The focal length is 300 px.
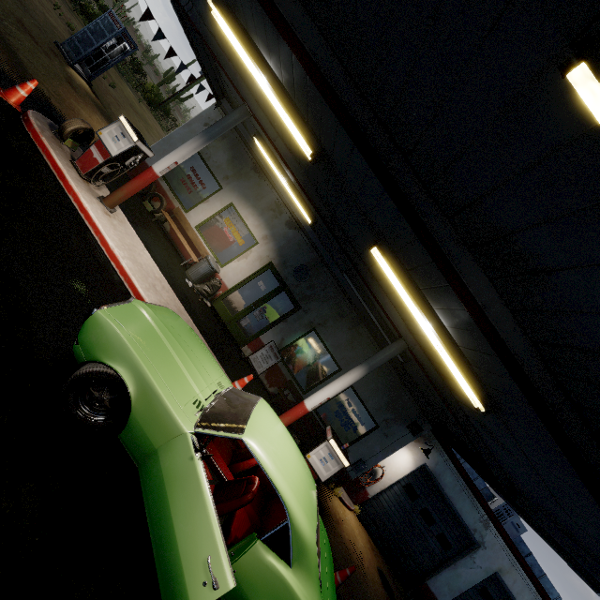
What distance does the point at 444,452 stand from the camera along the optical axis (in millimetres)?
10977

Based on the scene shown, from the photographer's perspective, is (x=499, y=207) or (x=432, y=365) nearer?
(x=499, y=207)

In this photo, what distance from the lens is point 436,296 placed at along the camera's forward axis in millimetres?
3992

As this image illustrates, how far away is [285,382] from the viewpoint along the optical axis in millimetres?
10125

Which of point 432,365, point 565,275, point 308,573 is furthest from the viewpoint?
point 432,365

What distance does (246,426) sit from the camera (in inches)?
143

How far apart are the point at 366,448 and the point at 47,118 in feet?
41.2

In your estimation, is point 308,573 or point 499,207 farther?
point 308,573

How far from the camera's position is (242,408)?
4102mm

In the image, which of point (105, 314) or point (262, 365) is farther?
point (262, 365)

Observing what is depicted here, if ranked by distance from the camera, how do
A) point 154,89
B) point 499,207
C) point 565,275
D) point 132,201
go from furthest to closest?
point 154,89, point 132,201, point 499,207, point 565,275

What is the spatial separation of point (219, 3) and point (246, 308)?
301 inches

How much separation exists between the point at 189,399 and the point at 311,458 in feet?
11.9

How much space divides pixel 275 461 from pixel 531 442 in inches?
135

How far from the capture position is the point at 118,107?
1655cm

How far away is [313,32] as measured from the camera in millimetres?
2758

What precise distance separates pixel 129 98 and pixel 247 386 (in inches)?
987

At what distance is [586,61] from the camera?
3.63 feet

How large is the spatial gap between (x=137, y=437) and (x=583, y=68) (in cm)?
415

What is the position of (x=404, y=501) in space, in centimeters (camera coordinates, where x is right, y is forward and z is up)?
(389, 1116, -748)

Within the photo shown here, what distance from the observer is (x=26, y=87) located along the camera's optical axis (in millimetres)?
6109

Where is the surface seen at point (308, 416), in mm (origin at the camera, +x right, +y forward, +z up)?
(299, 10086, -3924)

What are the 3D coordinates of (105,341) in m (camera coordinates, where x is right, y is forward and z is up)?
(-2.11, 3.26, -0.45)
